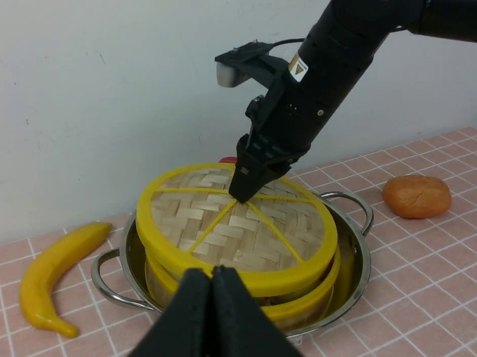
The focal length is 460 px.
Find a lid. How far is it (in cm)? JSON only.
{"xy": [267, 236], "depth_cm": 47.3}
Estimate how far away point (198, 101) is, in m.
0.624
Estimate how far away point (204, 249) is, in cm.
45.2
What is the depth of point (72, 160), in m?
0.592
